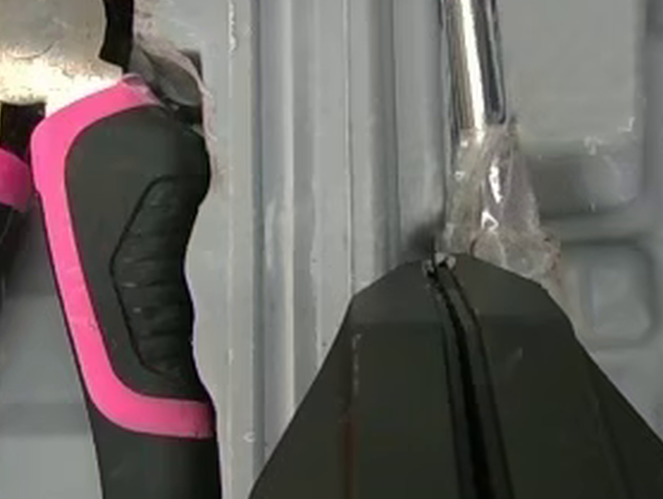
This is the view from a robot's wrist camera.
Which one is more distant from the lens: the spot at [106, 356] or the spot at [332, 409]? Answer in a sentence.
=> That's the spot at [106, 356].
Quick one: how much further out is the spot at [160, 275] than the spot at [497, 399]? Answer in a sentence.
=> It's 0.042m deeper.
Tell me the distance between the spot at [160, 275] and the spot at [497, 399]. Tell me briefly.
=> Close to 0.054m.
